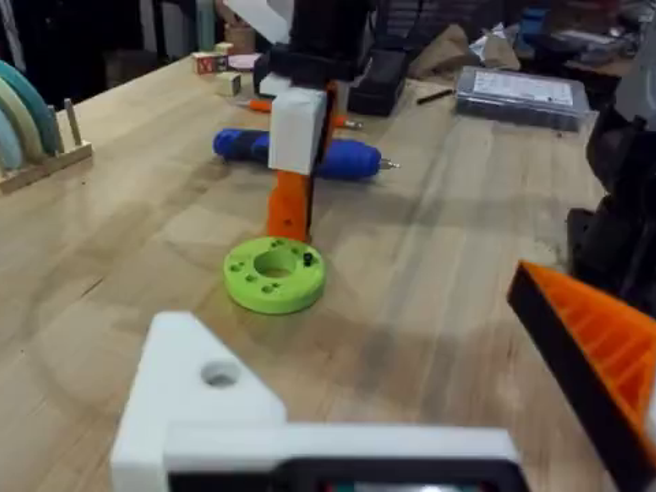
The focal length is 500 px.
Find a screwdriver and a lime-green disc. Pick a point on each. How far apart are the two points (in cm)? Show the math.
Screwdriver: pixel (353, 163), depth ≈ 57.6 cm
Lime-green disc: pixel (275, 267), depth ≈ 45.0 cm
Offset across the image ≈ 14.6 cm
Depth offset = 57.6 - 45.0 = 12.6 cm
Distance = √(offset across the image² + depth offset²) = √(14.6² + 12.6²) = 19.3 cm
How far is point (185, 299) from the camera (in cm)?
41.9
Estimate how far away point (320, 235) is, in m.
0.505
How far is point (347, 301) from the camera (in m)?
0.429
